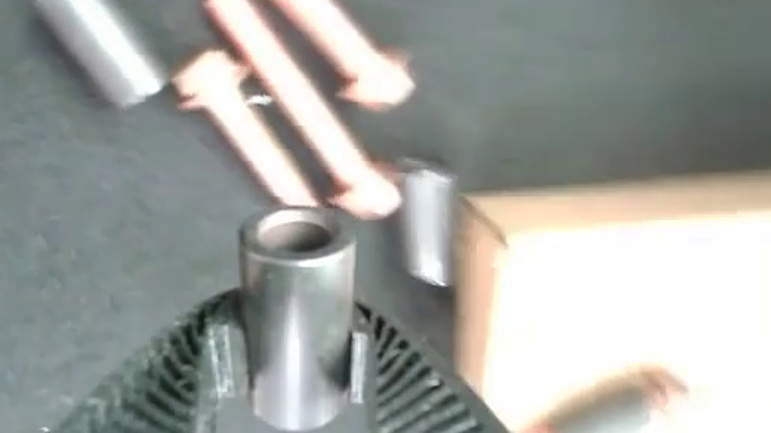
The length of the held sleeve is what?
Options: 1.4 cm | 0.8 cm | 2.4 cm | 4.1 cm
4.1 cm
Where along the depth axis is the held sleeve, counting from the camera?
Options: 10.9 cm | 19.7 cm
10.9 cm
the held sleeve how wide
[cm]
1.9 cm
